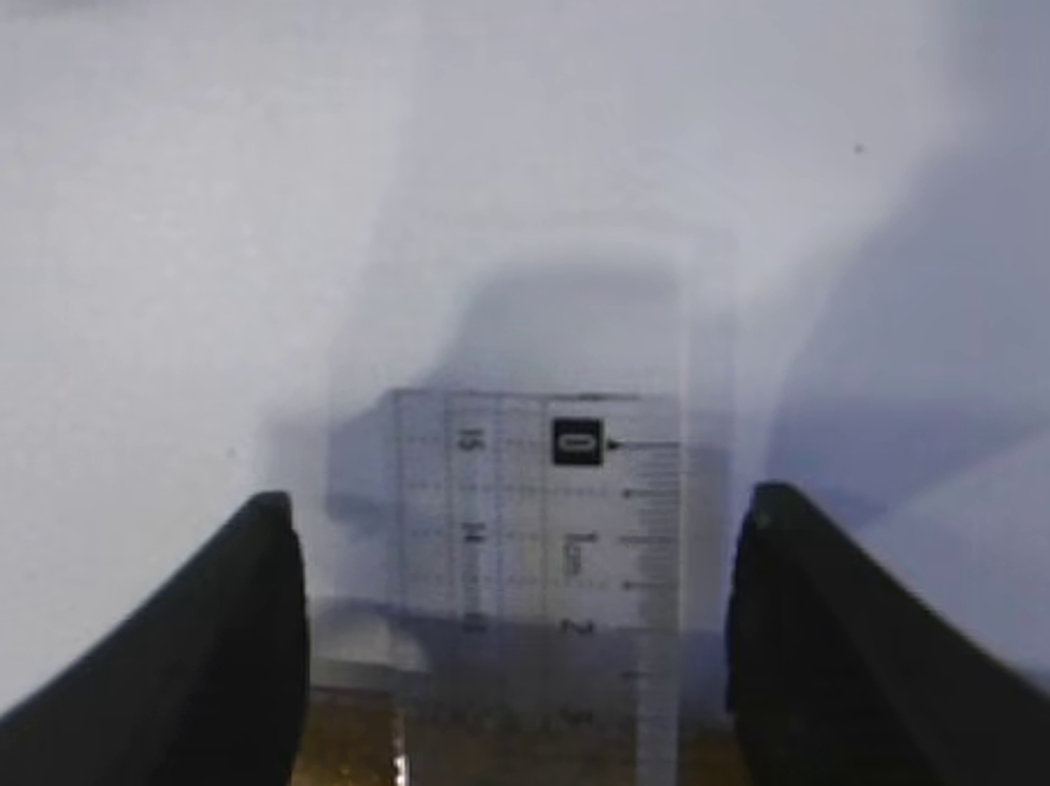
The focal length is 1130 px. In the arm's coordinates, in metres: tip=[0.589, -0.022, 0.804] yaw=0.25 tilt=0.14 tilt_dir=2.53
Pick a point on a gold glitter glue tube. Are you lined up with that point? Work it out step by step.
Gold glitter glue tube: pixel (348, 761)
Where the gripper would land: (511, 519)
Offset right in the picture: about -0.018 m
Offset up in the picture: about -0.029 m
Picture right, in the arm's axes = (cos(yaw), sin(yaw)) = (cos(0.25), sin(0.25)) = (0.969, 0.247)
Picture up, in the arm's axes = (-sin(yaw), cos(yaw)) = (-0.247, 0.969)
Move = offset right * picture right + offset up * picture up = -0.018 * (0.969, 0.247) + (-0.029) * (-0.247, 0.969) = (-0.010, -0.033) m
Goal = tip + move = (0.589, -0.022) + (-0.010, -0.033) = (0.579, -0.055) m
Length of the move = sqrt((-0.010)^2 + (-0.033)^2) = 0.034 m
Lined up (within 0.02 m)? 0.034 >= 0.02, so no
